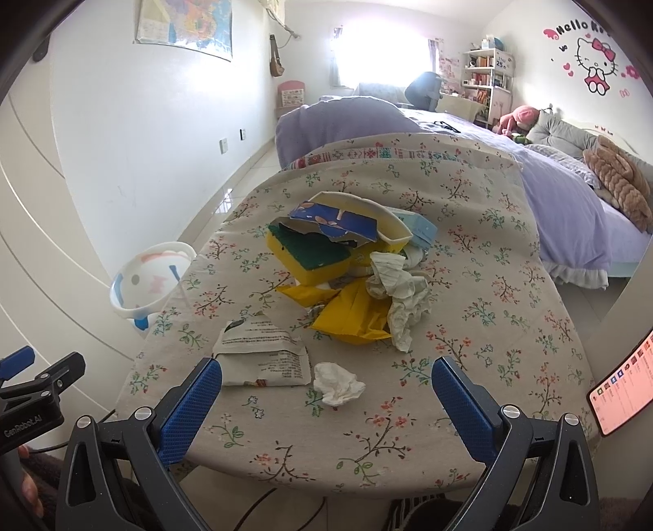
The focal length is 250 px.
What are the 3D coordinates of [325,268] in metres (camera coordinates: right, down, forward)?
(-0.003, -0.018, 0.245)

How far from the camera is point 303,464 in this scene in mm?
165

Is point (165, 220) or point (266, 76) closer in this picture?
point (165, 220)

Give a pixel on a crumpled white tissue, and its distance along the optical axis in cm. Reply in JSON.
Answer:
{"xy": [337, 384], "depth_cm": 20.3}

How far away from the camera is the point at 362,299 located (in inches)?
9.95

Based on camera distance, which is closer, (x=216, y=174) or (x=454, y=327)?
(x=454, y=327)

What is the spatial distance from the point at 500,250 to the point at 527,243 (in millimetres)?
57

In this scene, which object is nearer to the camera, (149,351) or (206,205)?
(149,351)

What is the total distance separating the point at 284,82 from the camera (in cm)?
227.2

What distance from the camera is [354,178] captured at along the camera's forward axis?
382 mm

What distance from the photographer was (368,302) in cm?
25.4

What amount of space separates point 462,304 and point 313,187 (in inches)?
11.88

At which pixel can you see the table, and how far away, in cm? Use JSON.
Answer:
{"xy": [531, 327], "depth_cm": 24.9}

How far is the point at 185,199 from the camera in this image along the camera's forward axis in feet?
2.997

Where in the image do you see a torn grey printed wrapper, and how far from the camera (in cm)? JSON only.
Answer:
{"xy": [261, 355], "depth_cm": 23.0}

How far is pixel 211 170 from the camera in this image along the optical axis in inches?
44.10

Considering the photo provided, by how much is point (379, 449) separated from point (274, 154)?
2363mm

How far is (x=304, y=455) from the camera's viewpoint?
170mm

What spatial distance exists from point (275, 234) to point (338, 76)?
3.131m

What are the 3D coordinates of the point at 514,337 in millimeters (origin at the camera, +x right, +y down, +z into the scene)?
(226, 61, 241)
